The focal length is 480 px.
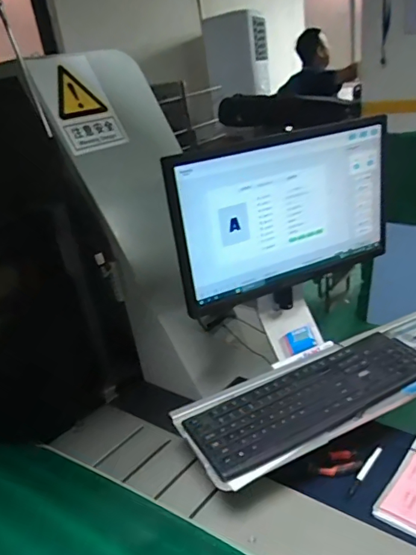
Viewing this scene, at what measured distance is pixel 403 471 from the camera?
0.763 metres

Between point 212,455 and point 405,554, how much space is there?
30.3cm

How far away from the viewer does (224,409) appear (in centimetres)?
77.8

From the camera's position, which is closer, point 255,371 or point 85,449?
point 85,449

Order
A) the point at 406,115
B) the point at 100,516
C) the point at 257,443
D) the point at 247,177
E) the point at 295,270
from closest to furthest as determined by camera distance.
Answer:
the point at 100,516
the point at 257,443
the point at 247,177
the point at 295,270
the point at 406,115

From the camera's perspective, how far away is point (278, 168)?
803mm

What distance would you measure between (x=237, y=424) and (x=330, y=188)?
0.452 m

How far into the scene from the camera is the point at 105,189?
1.105 meters

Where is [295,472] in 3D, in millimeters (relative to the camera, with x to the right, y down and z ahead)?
(150, 331, 782)

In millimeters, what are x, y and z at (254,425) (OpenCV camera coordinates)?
(75, 234, 735)

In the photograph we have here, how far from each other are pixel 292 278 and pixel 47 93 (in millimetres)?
610

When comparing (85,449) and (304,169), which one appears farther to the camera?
(85,449)

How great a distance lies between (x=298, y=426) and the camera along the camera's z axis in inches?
29.00

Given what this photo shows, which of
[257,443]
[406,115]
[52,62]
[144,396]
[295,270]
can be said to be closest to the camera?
[257,443]

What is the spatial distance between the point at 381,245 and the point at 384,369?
25.7 cm

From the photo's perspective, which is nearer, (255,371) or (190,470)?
(190,470)

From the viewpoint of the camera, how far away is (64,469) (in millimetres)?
720

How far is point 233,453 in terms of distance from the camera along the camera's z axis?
698 mm

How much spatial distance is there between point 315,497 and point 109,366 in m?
0.764

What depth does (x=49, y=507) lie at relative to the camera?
0.565m

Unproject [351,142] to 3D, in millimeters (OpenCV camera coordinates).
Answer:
(253, -234, 859)

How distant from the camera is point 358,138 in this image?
0.860 meters

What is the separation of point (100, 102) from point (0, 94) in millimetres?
210
